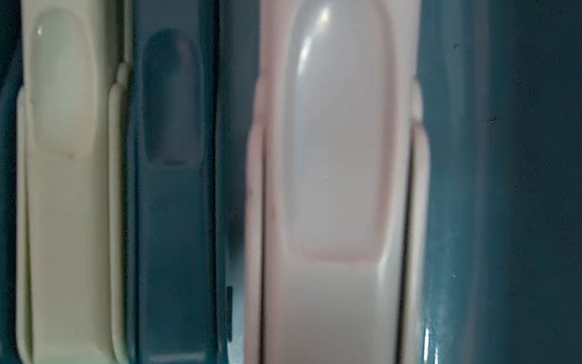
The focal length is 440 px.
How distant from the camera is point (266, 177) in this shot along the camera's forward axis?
68 mm

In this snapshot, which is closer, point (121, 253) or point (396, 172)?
point (396, 172)

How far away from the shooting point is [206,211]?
0.409ft

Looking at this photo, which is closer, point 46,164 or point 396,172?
point 396,172

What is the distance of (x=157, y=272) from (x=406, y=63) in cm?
9.0

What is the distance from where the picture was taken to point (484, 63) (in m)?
0.16

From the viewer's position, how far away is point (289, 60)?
0.06 metres

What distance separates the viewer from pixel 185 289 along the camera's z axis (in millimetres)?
126

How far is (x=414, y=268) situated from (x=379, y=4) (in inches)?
1.50

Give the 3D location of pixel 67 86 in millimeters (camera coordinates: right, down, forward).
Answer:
(-59, -24, 119)

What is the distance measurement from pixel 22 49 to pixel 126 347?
3.20 inches

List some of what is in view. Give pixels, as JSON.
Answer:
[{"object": "pale pinkish plier", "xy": [338, 113]}, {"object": "box wall", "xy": [563, 113]}]

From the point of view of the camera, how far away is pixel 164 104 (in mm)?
122

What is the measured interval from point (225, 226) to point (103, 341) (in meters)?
0.04

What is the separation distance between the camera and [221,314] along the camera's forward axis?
0.418ft

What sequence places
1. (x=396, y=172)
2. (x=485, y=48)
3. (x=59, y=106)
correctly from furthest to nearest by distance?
(x=485, y=48) > (x=59, y=106) > (x=396, y=172)

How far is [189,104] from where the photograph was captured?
0.402 feet

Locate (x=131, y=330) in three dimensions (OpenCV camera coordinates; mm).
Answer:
(-44, 38, 125)
